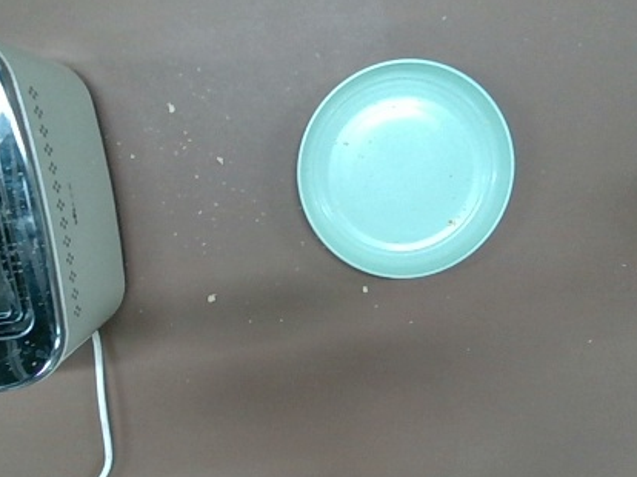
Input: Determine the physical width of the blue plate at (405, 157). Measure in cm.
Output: Approx. 19.9 cm.
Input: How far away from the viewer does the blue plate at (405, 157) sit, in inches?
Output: Approx. 22.0 in.
